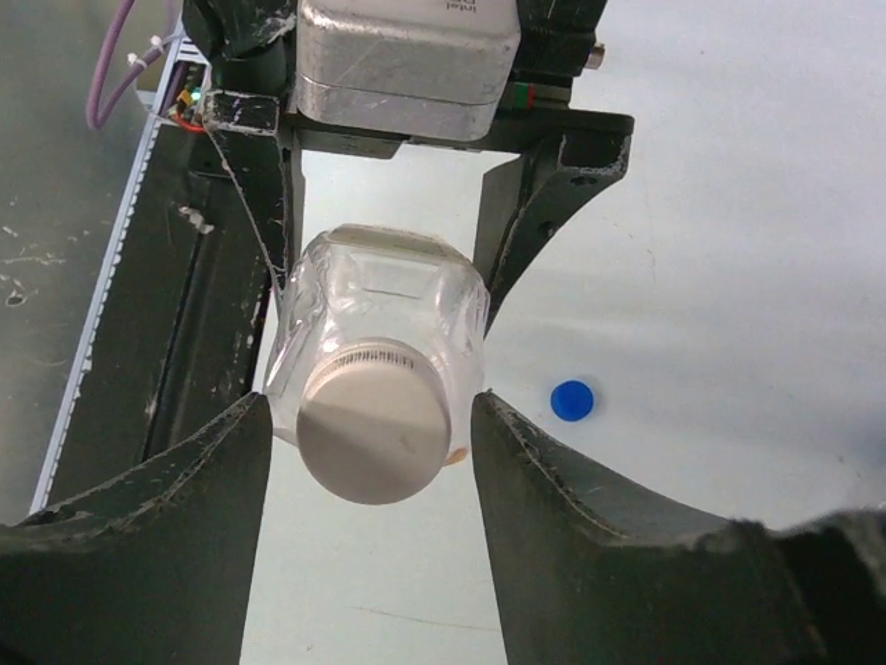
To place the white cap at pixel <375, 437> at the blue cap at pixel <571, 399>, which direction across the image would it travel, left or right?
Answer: right
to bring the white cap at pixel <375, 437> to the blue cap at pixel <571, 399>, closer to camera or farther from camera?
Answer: farther
